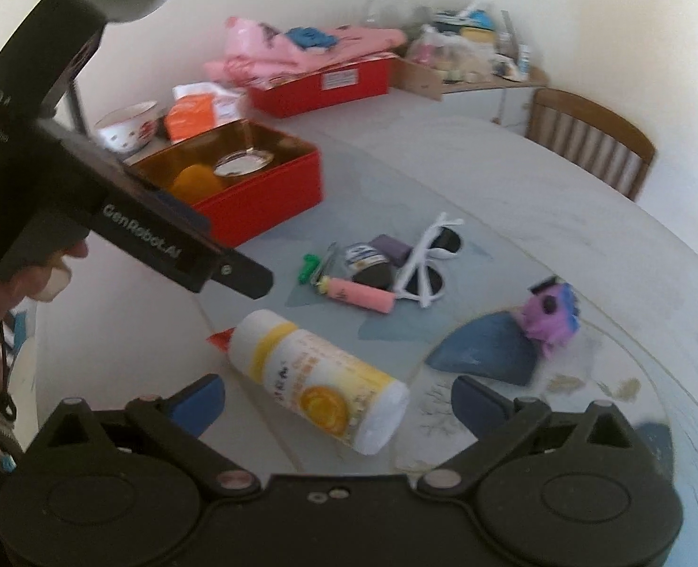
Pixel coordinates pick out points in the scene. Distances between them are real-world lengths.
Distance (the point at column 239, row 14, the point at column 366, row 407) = 85.0 cm
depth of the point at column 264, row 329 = 20.5 cm
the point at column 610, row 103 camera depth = 77.6 cm
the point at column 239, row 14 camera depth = 60.4 cm
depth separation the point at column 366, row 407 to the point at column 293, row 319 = 11.1 cm
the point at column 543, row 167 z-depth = 47.1 cm
